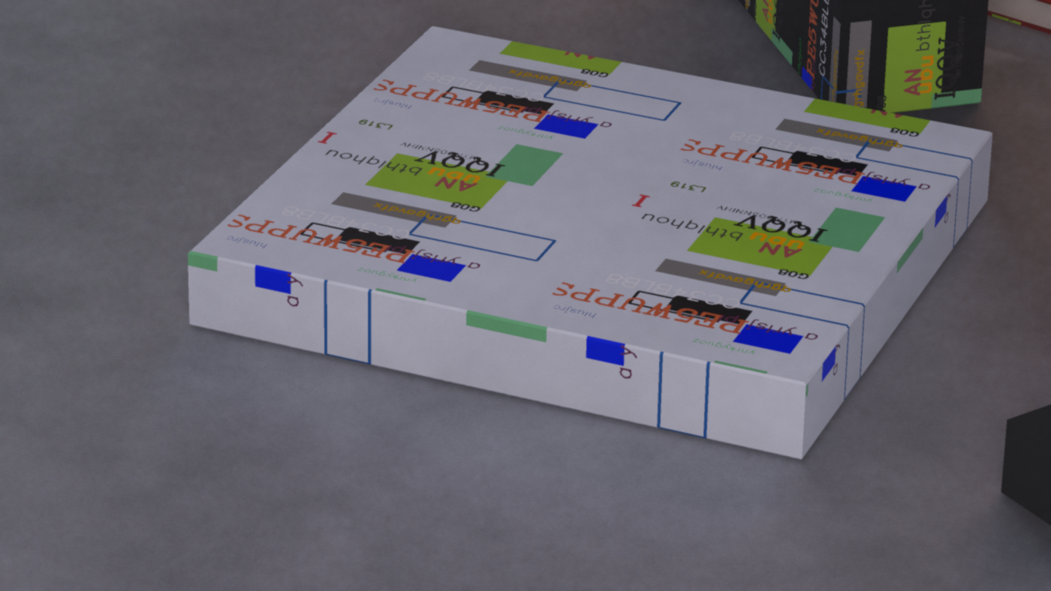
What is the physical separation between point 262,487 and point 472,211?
155 millimetres

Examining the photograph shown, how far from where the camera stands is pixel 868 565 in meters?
1.265

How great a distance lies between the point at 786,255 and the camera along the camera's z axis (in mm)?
1384

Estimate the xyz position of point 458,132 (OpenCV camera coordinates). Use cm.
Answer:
(-2.4, -5.8, 146.2)

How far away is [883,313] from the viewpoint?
54.26 inches

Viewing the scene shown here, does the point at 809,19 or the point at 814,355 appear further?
the point at 809,19

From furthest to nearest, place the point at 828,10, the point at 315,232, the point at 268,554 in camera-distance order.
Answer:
the point at 828,10 → the point at 315,232 → the point at 268,554

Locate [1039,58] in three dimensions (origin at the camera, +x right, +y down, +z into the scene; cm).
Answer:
(19.8, -9.1, 159.4)

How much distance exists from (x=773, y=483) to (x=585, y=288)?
10.0 centimetres

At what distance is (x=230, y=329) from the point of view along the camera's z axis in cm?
138.6

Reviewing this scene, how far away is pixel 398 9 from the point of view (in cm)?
162.4

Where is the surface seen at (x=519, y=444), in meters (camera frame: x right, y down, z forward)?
(-0.002, 0.048, 1.326)

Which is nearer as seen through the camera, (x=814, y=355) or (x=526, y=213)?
(x=814, y=355)

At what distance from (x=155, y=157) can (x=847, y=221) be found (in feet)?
0.868

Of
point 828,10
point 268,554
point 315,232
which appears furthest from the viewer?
point 828,10

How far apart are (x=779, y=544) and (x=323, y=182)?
0.241 m

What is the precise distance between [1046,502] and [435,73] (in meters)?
0.327

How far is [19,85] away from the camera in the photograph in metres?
1.557

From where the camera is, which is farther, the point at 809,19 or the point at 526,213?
the point at 809,19

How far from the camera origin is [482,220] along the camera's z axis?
4.600 ft

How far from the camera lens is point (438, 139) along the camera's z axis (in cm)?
145.7

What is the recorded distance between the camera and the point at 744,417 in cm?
132.1

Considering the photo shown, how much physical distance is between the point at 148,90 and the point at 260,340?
20.2cm
